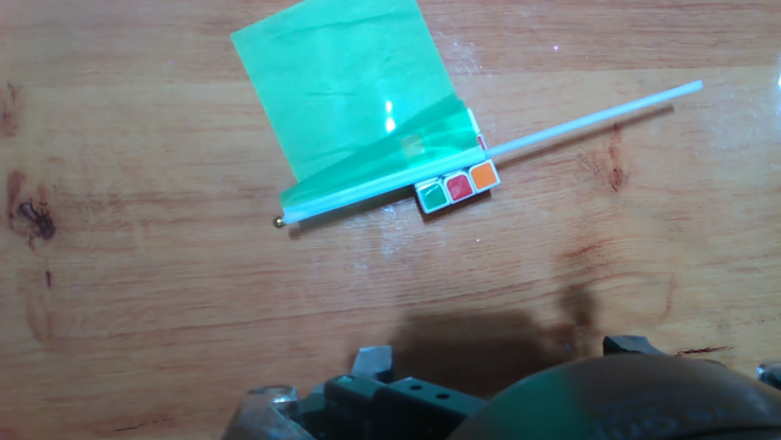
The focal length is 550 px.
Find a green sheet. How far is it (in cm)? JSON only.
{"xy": [364, 108], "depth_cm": 42.3}
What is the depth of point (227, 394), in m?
0.425
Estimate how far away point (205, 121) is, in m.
0.423
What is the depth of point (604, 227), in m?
0.425
